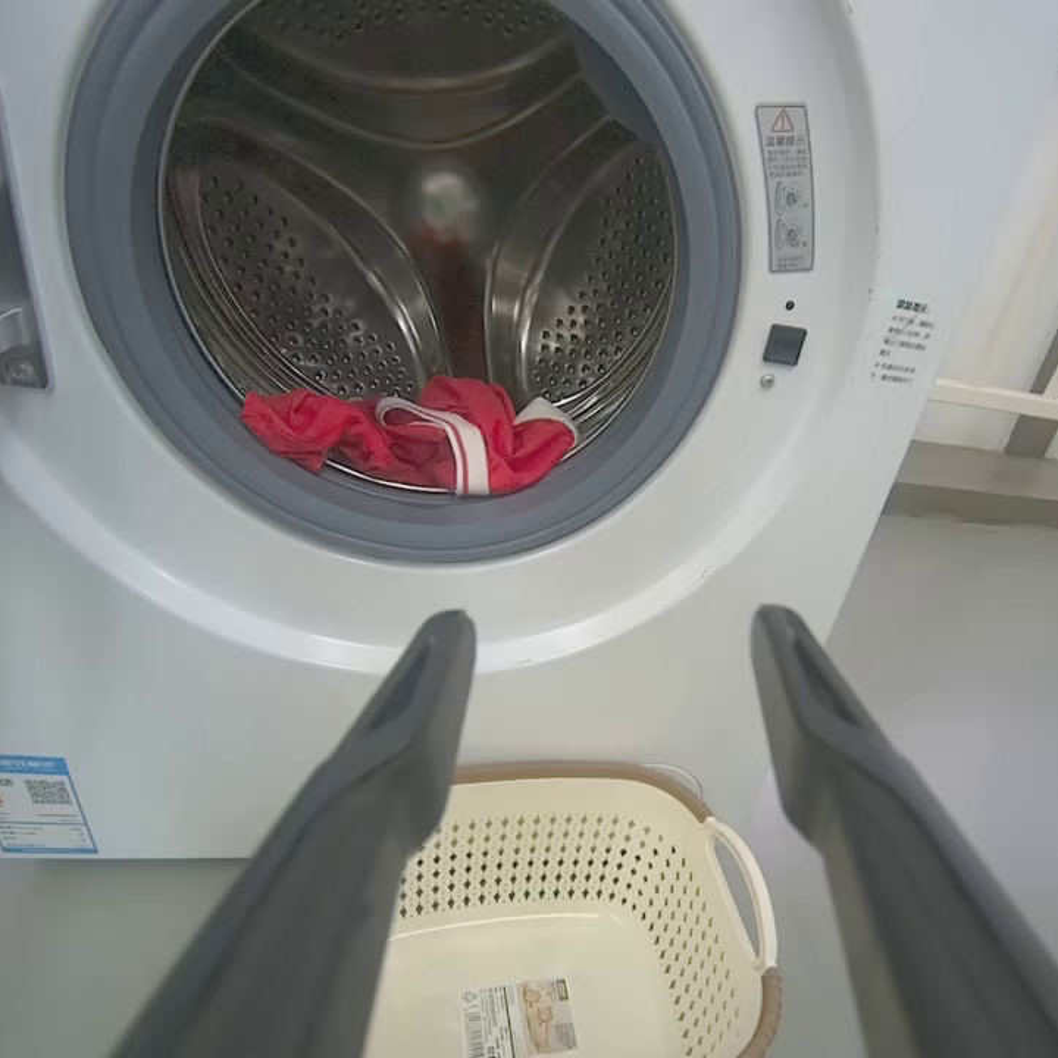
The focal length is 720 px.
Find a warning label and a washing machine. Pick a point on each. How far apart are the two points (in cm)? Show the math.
Warning label: pixel (782, 115), depth ≈ 36.0 cm
Washing machine: pixel (103, 215), depth ≈ 33.5 cm
Difference in the image plane ≈ 34.0 cm
Depth difference = 36.0 - 33.5 = 2.5 cm
Distance = √(difference in the image plane² + depth difference²) = √(34.0² + 2.5²) = 34.1 cm
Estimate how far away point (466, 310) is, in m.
0.730
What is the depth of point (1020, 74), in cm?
34.7
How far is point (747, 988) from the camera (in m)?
0.461
